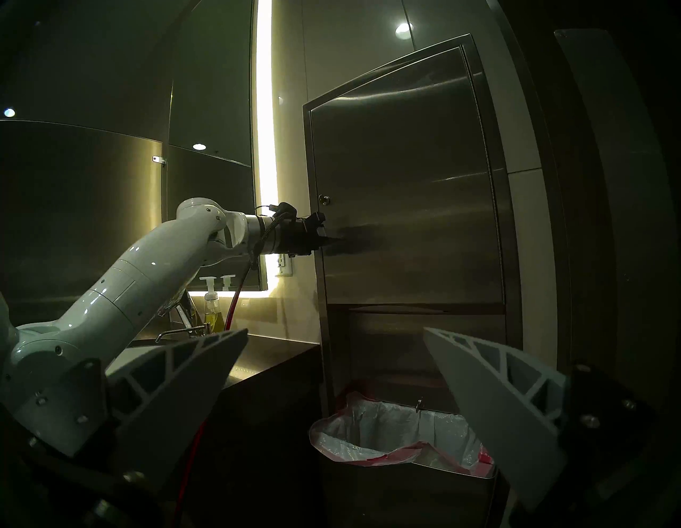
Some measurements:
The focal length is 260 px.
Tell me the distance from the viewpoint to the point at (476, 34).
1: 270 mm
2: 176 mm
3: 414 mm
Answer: 3
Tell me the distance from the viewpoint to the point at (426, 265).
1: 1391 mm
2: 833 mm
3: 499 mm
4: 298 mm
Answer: 3
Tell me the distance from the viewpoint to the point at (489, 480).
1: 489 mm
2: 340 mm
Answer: 2
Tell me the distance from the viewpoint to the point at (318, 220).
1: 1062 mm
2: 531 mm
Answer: 2
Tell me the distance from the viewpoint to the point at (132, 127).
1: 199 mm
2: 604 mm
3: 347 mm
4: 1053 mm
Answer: 4
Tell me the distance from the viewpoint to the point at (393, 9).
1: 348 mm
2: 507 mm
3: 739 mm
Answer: 2
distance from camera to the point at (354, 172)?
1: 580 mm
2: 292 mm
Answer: 1
